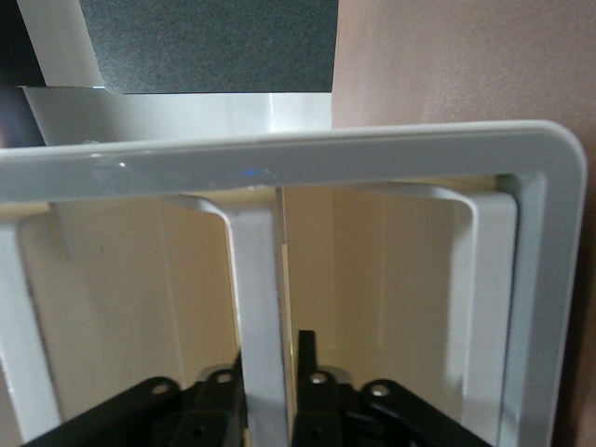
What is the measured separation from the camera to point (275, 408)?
0.11m

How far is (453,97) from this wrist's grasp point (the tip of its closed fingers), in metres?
0.15

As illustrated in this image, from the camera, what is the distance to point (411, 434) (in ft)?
0.30

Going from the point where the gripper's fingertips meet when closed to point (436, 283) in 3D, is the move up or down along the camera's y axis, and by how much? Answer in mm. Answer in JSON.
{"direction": "up", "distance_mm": 41}

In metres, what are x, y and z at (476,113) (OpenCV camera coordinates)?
(0.077, -0.050, 0.157)

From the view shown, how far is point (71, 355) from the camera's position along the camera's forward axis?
0.367ft

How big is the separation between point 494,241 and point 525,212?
1.1 centimetres

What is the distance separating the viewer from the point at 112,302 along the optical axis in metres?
0.14

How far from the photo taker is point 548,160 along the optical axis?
0.09 meters

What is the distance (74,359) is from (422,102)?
0.689 feet

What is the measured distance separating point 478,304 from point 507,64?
0.09 m

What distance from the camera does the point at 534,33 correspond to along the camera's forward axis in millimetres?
121

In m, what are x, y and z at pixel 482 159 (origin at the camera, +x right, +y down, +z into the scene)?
(0.046, -0.017, 0.090)

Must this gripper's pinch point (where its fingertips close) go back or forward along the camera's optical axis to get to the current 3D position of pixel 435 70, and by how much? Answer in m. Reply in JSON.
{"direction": "forward", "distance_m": 0.031}

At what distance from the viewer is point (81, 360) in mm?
117

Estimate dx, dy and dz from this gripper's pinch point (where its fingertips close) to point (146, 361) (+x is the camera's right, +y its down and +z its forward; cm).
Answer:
(-6.2, 0.1, 0.5)

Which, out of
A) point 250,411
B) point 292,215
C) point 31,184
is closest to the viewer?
point 31,184

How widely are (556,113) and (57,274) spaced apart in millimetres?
161

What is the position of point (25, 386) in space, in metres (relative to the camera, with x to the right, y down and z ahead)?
(-0.078, 0.045, 0.101)

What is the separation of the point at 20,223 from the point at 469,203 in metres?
0.12

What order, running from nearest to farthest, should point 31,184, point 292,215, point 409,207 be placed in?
1. point 31,184
2. point 409,207
3. point 292,215

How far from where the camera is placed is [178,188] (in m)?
0.09

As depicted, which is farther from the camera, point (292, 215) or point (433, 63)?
point (292, 215)

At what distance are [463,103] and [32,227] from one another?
0.573ft

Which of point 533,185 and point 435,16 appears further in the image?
point 435,16

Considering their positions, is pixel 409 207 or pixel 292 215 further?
pixel 292 215

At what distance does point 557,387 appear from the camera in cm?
10.8
